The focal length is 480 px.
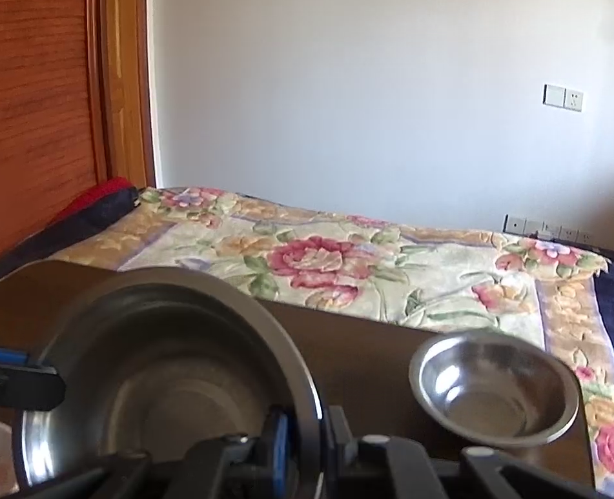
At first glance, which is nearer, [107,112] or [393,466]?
[393,466]

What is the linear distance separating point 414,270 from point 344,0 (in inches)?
53.73

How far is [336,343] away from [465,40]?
180.1 cm

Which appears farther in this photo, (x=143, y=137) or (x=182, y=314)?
(x=143, y=137)

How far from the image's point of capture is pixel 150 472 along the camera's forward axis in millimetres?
81

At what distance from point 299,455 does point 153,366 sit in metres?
0.079

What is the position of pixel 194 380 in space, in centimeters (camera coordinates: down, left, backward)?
(5.0, 4.4, -17.7)

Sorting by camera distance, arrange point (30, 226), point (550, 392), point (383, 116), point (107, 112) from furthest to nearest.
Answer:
point (383, 116), point (107, 112), point (30, 226), point (550, 392)

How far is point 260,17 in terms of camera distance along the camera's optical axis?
204.8 cm

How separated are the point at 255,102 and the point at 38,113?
125.1cm

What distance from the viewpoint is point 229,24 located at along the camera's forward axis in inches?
82.93

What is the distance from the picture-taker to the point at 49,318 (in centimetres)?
47.2

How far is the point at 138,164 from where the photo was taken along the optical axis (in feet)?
7.799

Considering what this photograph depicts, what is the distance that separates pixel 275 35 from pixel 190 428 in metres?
2.174

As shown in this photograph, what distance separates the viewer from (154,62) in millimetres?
2306

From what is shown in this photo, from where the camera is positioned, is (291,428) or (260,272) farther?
(260,272)

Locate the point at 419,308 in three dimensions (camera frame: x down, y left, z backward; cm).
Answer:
(12.6, -24.5, -101.7)

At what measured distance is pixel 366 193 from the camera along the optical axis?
87.29 inches

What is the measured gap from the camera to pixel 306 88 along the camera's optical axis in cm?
212.0

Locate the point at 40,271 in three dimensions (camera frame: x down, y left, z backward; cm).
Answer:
(2.1, 36.2, -57.8)

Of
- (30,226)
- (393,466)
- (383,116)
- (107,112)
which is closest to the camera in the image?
(393,466)

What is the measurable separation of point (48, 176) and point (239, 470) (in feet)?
4.383

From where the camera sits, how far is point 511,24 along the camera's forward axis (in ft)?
5.628
